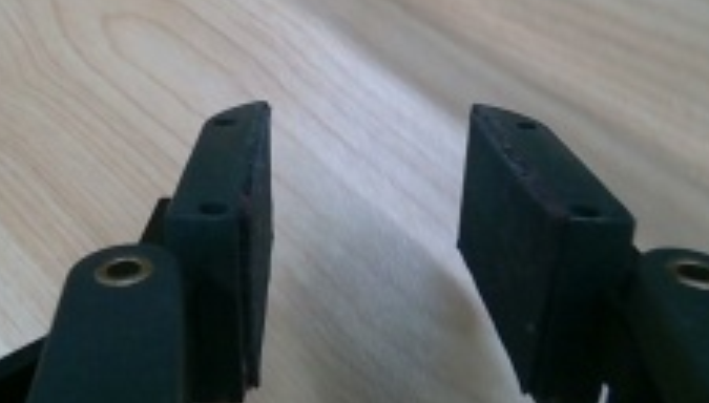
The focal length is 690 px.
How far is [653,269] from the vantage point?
0.233 ft

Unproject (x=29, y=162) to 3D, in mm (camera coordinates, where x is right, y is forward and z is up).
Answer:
(-64, 132, 8)

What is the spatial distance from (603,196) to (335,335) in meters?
0.053

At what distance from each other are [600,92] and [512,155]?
62mm

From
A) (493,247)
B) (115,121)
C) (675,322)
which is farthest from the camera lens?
(115,121)

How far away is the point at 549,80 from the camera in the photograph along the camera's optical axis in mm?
139

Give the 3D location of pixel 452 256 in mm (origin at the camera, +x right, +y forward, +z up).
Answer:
(17, 120, -9)

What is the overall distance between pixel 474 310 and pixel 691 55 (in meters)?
0.073

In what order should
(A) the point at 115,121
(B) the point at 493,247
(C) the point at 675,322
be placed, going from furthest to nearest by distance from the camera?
(A) the point at 115,121 > (B) the point at 493,247 > (C) the point at 675,322

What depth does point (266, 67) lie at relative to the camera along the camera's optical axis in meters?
0.142

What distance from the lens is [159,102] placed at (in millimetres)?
138

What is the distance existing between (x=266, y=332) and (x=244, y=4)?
77 mm

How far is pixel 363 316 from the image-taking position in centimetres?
11.5

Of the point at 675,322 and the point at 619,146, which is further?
the point at 619,146

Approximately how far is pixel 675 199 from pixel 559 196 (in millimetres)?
60

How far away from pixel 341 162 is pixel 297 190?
1.0 cm

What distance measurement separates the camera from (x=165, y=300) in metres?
0.064

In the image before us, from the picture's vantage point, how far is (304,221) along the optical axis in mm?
124

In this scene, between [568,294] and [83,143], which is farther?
[83,143]

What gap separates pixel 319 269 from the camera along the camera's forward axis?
0.120m

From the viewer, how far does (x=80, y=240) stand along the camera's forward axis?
123 mm

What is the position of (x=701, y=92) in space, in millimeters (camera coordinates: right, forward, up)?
(68, 136, 21)
